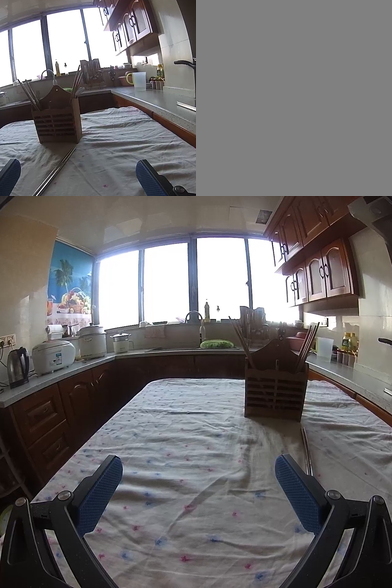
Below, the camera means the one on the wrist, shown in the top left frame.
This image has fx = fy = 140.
What's the depth to the table at column 119, row 145? Answer in a sentence.
From the lens, the table at column 119, row 145 is about 0.34 meters away.
How far is point column 99, row 195 away from the holder at column 57, row 120? Reply in plain English.
Straight-line distance, point column 99, row 195 to the holder at column 57, row 120: 0.25 meters.
Point column 12, row 63 is how far from the table at column 119, row 145? Answer in a sentence.
The vector from the table at column 119, row 145 to point column 12, row 63 has a length of 2.17 meters.
